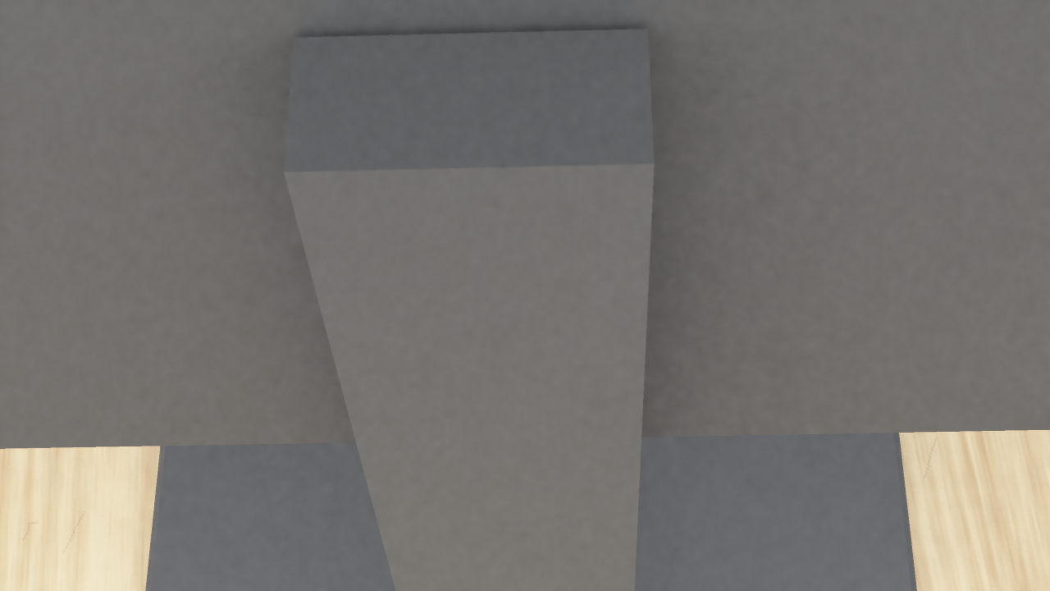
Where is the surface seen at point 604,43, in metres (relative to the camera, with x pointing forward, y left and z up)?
(0.286, -0.012, 0.039)

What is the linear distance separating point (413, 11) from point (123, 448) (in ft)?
1.02

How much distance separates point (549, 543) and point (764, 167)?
116 millimetres

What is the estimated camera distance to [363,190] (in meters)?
0.28

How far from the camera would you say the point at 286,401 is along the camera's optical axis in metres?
0.40

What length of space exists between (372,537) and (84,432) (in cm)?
13.9

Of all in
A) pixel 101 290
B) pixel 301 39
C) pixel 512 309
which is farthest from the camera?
pixel 101 290

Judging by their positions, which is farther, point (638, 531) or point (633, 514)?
point (638, 531)

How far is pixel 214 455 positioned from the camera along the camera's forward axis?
1.811ft

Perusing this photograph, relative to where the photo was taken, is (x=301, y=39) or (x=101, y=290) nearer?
(x=301, y=39)

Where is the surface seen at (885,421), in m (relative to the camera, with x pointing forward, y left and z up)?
(0.412, -0.080, -0.028)

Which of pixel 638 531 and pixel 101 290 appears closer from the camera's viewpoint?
pixel 101 290

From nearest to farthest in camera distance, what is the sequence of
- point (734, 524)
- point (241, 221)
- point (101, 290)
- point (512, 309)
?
point (512, 309) < point (241, 221) < point (101, 290) < point (734, 524)

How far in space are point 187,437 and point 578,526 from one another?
92 mm

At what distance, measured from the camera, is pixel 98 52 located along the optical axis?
0.967ft

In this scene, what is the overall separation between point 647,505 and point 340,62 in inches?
10.97

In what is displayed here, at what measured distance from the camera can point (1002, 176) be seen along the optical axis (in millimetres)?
327

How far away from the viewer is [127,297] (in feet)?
1.19

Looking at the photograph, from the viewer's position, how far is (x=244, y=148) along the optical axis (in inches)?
12.53

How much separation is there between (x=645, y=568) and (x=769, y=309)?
7.04 inches

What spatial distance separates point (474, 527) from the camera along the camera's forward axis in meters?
0.40

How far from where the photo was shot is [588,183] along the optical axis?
27.9 cm

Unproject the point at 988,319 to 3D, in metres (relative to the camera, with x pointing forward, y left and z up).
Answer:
(0.372, -0.093, -0.005)
